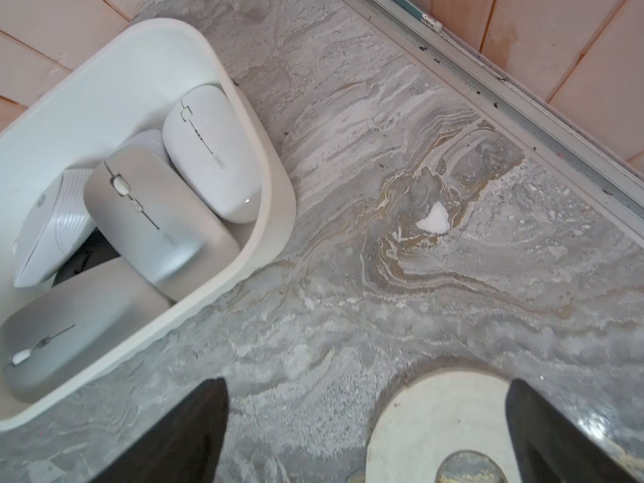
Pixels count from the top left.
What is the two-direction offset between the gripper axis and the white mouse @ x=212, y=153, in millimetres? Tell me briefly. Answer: You'd move 106 mm to the left and 28 mm up.
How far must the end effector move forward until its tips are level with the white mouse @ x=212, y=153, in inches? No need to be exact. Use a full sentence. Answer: The approach depth from the fingertips to the white mouse @ x=212, y=153 is about 6 in.
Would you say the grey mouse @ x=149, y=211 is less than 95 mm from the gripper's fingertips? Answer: no
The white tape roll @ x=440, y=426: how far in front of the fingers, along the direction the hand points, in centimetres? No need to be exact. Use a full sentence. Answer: Along the tool axis, the white tape roll @ x=440, y=426 sits beyond the tool tip by 5 cm.
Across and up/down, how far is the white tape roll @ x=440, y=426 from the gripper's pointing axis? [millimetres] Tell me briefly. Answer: Move 43 mm to the right and 102 mm down.
